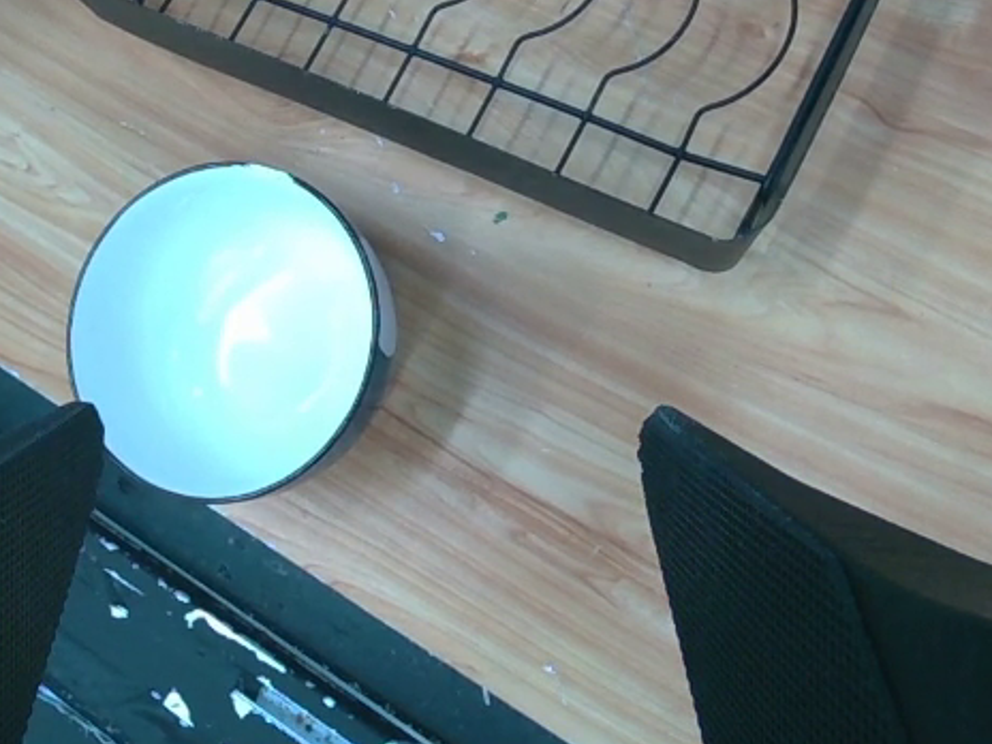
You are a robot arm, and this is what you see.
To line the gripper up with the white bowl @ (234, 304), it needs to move 60 millimetres to the left.
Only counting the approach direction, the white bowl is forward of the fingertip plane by 145 millimetres.
